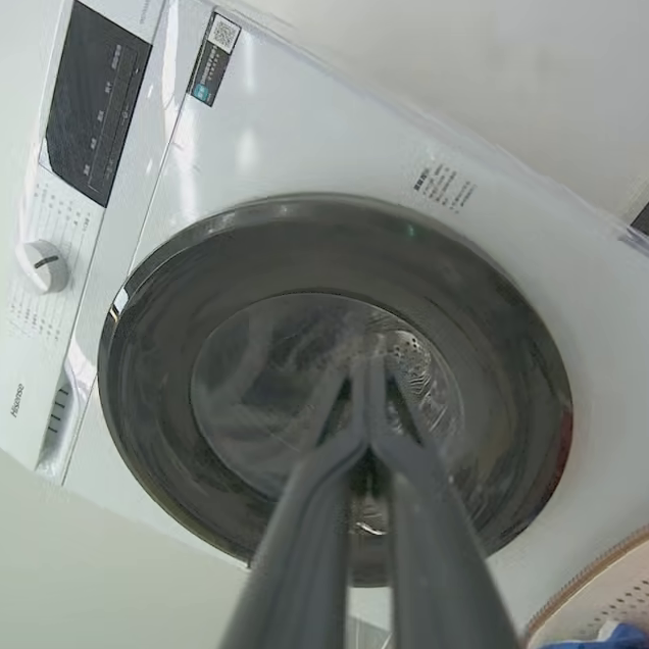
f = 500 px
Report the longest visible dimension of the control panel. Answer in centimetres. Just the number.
14.8

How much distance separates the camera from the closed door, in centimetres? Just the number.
46.7

